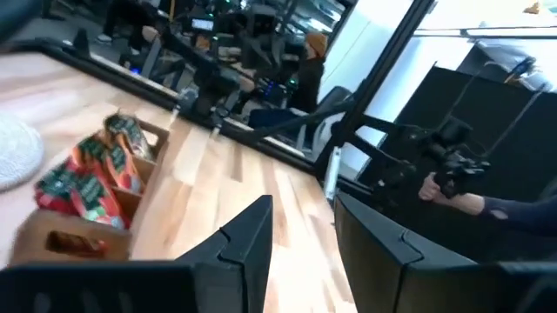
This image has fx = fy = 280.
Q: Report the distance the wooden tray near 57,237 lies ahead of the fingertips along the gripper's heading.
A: 8.4 cm
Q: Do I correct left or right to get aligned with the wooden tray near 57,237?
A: left
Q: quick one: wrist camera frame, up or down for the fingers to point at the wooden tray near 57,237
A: down
